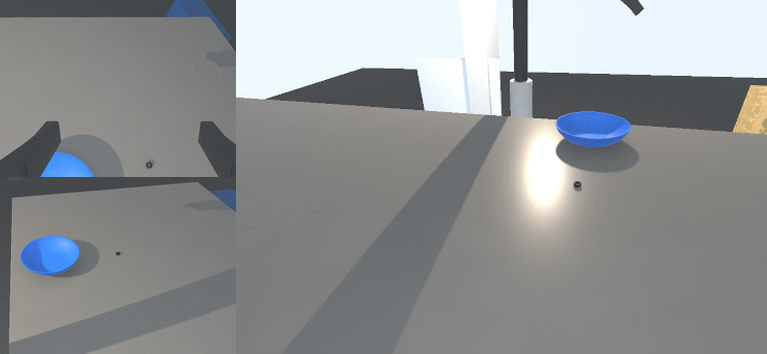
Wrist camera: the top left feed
Query: Up or down, going by the wrist camera, to point the end effector at the nut?
Result: Down in the wrist-cam view.
Query: depth from camera for the nut
Result: 15.7 in, roughly.
Query: To center the gripper on the nut, go left or right?
Result: Easy: right.
